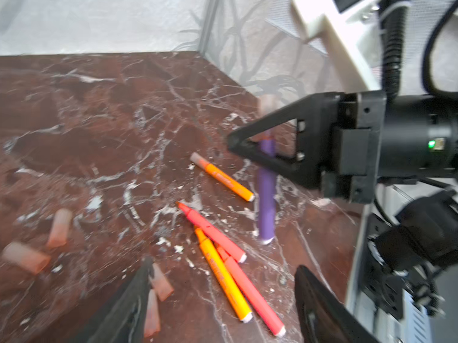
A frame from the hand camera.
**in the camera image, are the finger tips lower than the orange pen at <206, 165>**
Yes.

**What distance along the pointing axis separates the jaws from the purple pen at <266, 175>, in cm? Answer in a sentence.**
Along the tool axis, the purple pen at <266, 175> sits beyond the tool tip by 10.1 cm.

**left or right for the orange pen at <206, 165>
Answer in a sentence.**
To line up with the orange pen at <206, 165>, the gripper must shift left.

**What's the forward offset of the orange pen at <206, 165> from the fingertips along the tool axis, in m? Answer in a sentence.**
In the pointing direction, the distance still to close between the jaws and the orange pen at <206, 165> is 0.269 m.

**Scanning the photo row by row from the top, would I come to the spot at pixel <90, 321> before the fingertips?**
No.

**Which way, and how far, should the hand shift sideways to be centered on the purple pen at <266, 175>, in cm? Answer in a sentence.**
The TCP must translate sideways to align with the purple pen at <266, 175>, by 4.3 cm right.

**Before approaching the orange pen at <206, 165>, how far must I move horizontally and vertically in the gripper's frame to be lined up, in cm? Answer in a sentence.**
To line the gripper up with the orange pen at <206, 165> in its own frame, it should move 2.6 cm left and 8.6 cm down.

